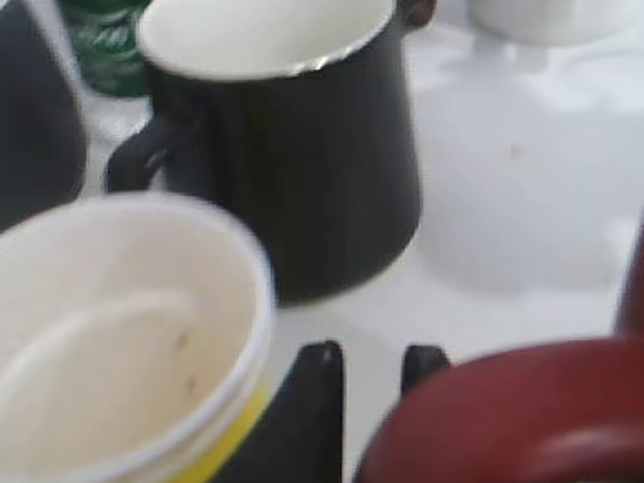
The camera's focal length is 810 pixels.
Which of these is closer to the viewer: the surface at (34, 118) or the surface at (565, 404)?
The surface at (565, 404).

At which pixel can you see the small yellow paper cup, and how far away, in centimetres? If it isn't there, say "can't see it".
(85, 377), 18.5 centimeters

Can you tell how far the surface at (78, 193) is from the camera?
The depth is 31.5 centimeters.

